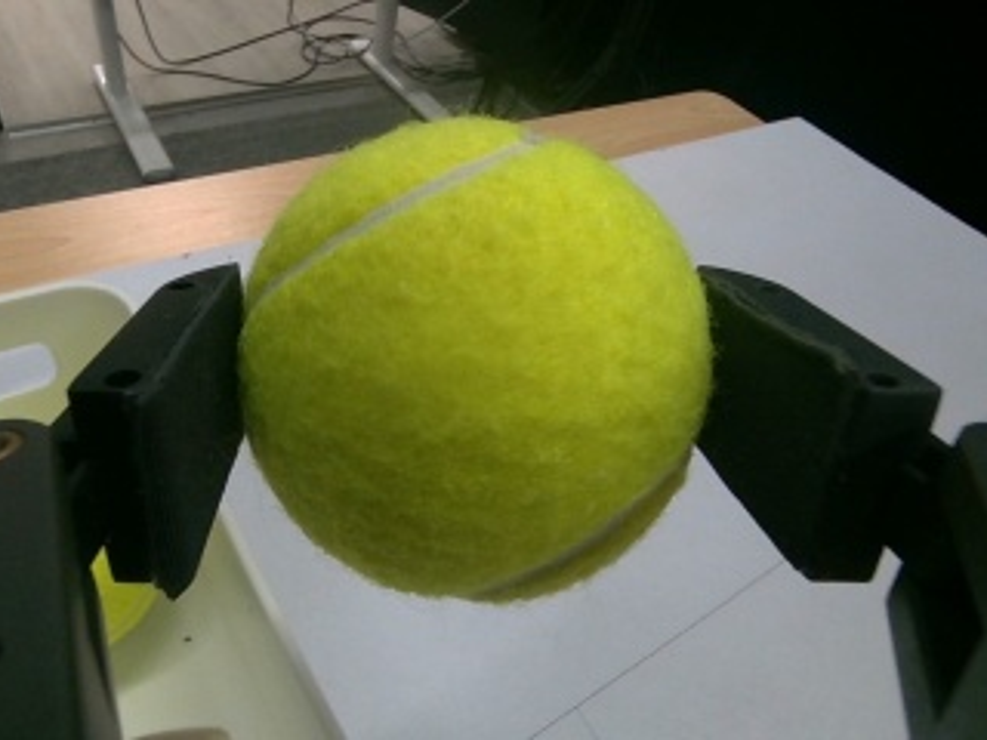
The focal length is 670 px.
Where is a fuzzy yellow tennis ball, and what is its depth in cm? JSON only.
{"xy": [479, 356], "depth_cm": 7.8}
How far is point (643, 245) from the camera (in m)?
0.087
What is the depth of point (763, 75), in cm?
131.4
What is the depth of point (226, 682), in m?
0.235
